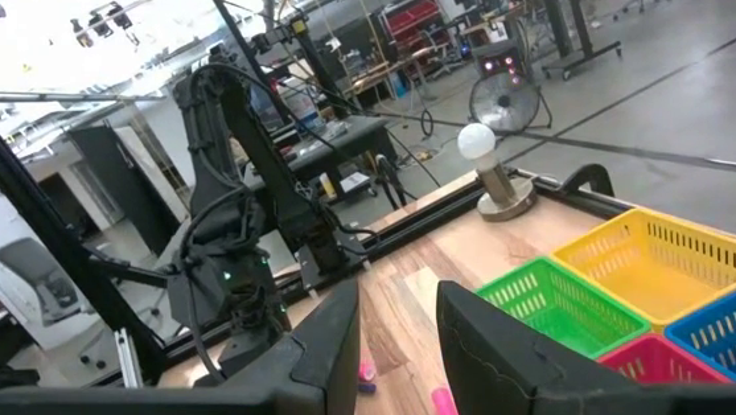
- From the camera, how far is the spot at (x=471, y=335)?
[A] 8.1 centimeters
[B] 1.8 centimeters
[C] 3.0 centimeters
[D] 4.9 centimeters
- A
- In this picture, how far from the camera is the spot at (x=599, y=33)?
[A] 3030.8 centimeters
[B] 1645.3 centimeters
[C] 893.1 centimeters
[D] 484.8 centimeters
- D
- Check if the spot at (x=616, y=264) is closer to camera than the spot at (x=445, y=54).
[A] No
[B] Yes
- B
- For this image, is the camera closer to the spot at (x=9, y=381) or not, when compared with the spot at (x=204, y=122)?
[A] No
[B] Yes
- A
- the depth at the spot at (x=512, y=194)?
[A] 49.7 centimeters
[B] 99.8 centimeters
[C] 70.4 centimeters
[D] 141.5 centimeters
- C
